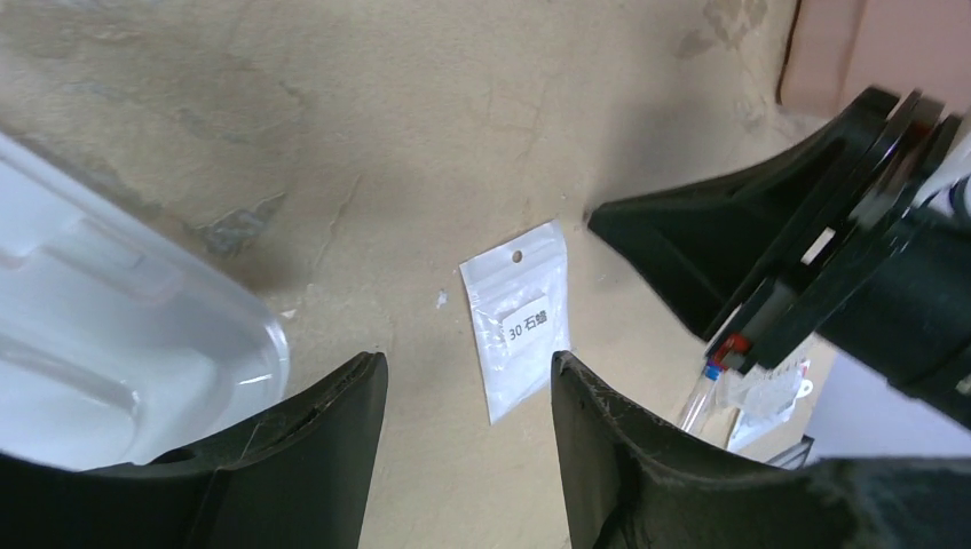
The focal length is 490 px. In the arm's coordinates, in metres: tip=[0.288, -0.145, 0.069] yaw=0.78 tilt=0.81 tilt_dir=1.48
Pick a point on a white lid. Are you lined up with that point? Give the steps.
White lid: at (147, 355)
Going straight down, the gripper lands at: (377, 303)
Gap right in the picture ~ -0.076 m
Gap up in the picture ~ 0.007 m (measured in the arm's xy plane; from this camera angle, the point appears below the landing spot)
Picture right, in the arm's axes = (cos(yaw), sin(yaw)) = (cos(0.78), sin(0.78)) = (0.711, 0.703)
Picture up, in the arm's axes = (-sin(yaw), cos(yaw)) = (-0.703, 0.711)
Move = gap right * picture right + gap up * picture up = -0.076 * (0.711, 0.703) + 0.007 * (-0.703, 0.711) = (-0.059, -0.048) m
Goal = tip + move = (0.288, -0.145) + (-0.059, -0.048) = (0.229, -0.193) m
Distance to move = sqrt((-0.059)**2 + (-0.048)**2) = 0.076 m
Lined up (within 0.02 m)? 0.076 >= 0.02, so no
